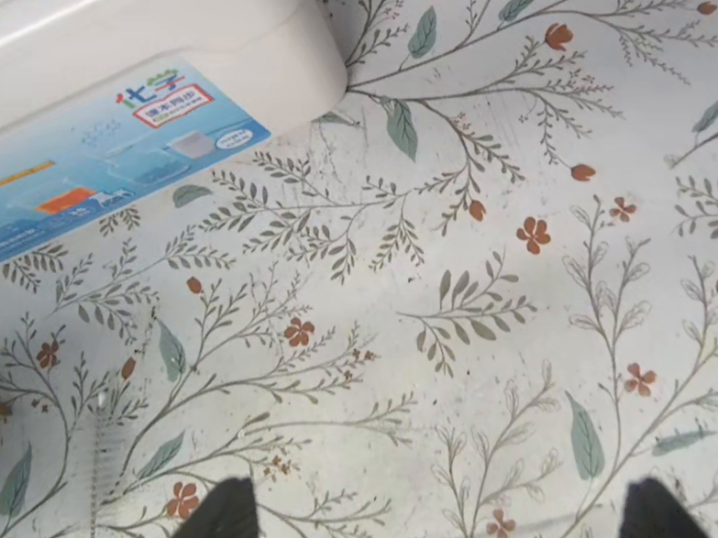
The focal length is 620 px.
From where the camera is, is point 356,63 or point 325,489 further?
point 356,63

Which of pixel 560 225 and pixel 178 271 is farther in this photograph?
pixel 178 271

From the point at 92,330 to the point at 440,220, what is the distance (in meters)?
0.193

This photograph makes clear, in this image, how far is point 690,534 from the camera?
0.264 feet

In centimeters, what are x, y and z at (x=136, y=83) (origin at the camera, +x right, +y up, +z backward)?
(-8.6, 6.9, -24.6)

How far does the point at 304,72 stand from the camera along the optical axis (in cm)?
28.5

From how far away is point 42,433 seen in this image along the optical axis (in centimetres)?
35.8

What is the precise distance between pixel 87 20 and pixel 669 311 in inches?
10.27

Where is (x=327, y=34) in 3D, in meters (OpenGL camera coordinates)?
(-0.015, 0.105, -0.285)

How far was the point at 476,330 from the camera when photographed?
1.000 feet

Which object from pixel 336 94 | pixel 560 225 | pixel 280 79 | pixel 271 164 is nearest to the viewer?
pixel 280 79

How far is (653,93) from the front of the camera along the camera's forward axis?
0.971 feet

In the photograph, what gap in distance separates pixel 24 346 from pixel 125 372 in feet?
0.204

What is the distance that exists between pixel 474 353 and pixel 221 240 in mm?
147

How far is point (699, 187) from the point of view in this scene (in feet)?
0.932

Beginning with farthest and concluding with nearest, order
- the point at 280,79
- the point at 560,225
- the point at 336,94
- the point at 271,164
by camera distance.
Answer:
the point at 271,164
the point at 336,94
the point at 560,225
the point at 280,79

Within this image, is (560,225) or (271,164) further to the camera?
(271,164)

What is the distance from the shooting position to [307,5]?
0.810ft

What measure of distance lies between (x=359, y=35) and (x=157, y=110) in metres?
0.131

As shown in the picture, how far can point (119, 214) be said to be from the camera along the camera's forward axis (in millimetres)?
367

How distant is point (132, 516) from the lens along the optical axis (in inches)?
13.30

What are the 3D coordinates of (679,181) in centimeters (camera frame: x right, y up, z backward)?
(16.0, 4.0, -28.7)

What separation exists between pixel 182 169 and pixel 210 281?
0.190ft
